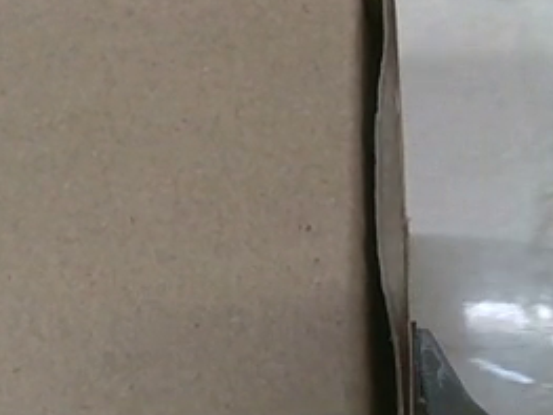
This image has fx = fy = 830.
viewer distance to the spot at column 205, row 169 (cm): 8.3
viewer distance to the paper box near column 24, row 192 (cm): 8.5
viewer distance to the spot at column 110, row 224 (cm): 8.2
